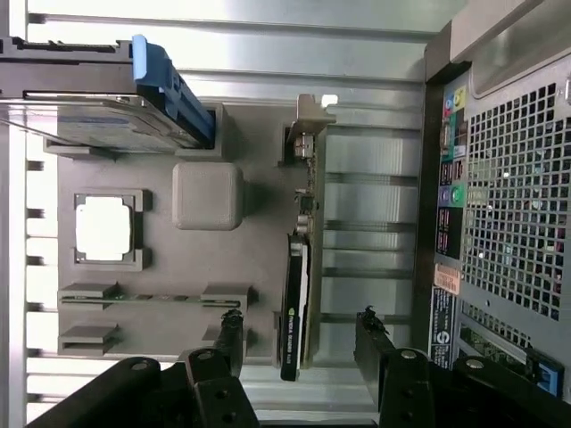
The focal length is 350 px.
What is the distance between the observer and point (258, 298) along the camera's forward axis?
0.292 meters

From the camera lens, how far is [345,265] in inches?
11.74

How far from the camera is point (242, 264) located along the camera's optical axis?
0.951 feet

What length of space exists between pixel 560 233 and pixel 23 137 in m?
0.375

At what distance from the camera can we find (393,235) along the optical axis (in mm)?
297

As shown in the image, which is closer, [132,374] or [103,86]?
[132,374]

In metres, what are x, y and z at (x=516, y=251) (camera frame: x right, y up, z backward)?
(0.126, -0.018, -0.189)

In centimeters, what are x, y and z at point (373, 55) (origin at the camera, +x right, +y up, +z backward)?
(7.3, 13.5, -28.9)

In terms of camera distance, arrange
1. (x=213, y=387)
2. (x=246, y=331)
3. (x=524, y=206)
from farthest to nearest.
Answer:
(x=246, y=331) → (x=524, y=206) → (x=213, y=387)

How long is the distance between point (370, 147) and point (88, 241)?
238 millimetres

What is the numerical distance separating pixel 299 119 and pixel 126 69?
0.077 metres

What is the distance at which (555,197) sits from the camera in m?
0.163

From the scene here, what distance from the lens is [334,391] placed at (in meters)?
0.303

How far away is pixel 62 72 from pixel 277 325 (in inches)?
8.42

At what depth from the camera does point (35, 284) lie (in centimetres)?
29.5

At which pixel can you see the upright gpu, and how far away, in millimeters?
(295, 286), 217 millimeters

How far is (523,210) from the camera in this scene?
18.2 centimetres

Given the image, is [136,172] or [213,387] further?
[136,172]
